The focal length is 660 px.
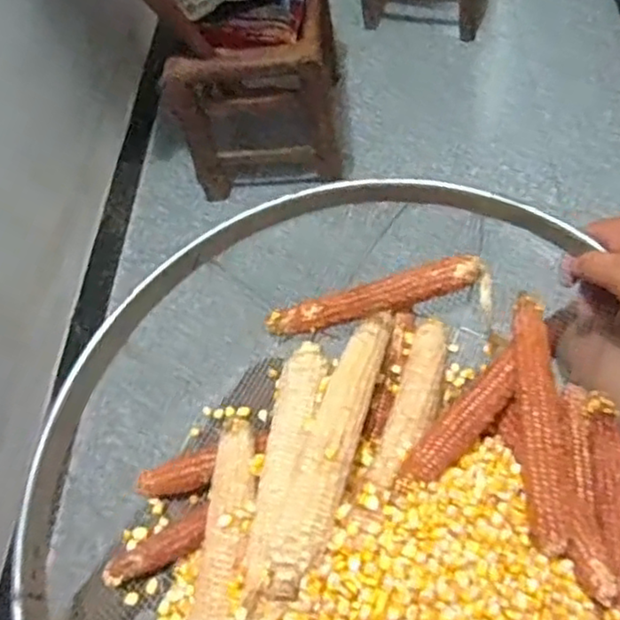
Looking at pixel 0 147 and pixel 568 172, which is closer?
pixel 0 147

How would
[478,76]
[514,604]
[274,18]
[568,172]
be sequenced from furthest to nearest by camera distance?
1. [478,76]
2. [568,172]
3. [274,18]
4. [514,604]

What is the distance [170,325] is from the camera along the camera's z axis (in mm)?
1153

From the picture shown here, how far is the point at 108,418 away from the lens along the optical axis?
3.501 ft

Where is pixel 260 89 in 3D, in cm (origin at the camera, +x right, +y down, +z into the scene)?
(-7.7, -35.8, 107.6)

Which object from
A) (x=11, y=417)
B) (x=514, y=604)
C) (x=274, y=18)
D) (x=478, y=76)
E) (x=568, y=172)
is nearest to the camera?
(x=514, y=604)

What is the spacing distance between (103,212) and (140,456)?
0.407 metres

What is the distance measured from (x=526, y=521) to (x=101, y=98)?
37.65 inches

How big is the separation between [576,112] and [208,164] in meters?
0.721

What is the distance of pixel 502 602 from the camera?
1.391 feet

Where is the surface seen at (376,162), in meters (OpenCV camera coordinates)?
(0.130, -0.282, 1.253)

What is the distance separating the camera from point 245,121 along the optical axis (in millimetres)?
1157

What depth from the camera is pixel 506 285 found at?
43.48 inches

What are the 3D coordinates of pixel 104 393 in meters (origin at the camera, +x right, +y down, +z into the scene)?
(-0.322, 0.131, 1.093)

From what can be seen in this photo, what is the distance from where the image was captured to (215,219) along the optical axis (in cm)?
128.4

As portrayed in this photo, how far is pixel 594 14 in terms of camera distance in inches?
58.00

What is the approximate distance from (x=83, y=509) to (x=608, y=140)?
3.624 feet

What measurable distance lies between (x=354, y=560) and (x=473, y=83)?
109.4cm

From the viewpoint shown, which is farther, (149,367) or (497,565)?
(149,367)

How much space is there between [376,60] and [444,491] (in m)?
1.215

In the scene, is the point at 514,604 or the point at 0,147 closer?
the point at 514,604

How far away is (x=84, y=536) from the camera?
971 mm

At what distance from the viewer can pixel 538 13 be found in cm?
147.4
